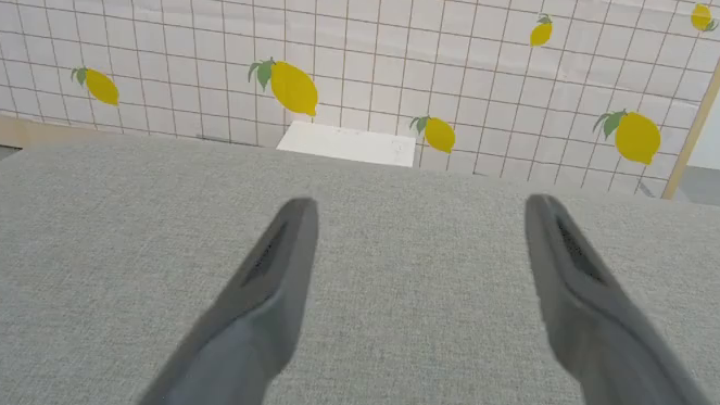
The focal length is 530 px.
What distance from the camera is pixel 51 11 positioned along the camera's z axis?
874 millimetres

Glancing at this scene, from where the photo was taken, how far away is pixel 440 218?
1.126 ft

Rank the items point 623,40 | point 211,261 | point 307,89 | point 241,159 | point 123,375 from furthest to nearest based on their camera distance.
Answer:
point 307,89
point 623,40
point 241,159
point 211,261
point 123,375

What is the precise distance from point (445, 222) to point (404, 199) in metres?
0.04

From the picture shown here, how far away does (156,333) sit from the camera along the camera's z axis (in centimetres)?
25.2

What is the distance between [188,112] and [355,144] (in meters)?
0.31

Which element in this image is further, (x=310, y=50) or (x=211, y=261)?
(x=310, y=50)

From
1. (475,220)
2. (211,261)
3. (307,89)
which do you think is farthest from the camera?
(307,89)

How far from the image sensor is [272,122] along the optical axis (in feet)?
3.07

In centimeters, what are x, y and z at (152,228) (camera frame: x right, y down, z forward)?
(-12.0, 1.4, 31.9)

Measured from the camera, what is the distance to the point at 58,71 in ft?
3.07

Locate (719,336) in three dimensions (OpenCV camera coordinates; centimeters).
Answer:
(18.8, 7.0, 26.4)

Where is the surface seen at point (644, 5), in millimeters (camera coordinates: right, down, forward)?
(422, -293, 739)

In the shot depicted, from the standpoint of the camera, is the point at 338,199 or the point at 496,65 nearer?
the point at 338,199

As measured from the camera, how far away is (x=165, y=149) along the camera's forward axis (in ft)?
1.36

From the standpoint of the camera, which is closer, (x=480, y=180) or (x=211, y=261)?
(x=211, y=261)

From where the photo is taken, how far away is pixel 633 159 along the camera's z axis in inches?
34.34

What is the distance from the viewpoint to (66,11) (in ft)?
2.86

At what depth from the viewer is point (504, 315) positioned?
269 mm

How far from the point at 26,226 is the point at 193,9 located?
2.015 ft

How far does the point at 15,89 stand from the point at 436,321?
997 millimetres

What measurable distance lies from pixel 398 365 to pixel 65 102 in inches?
37.21

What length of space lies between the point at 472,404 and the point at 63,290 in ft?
0.68
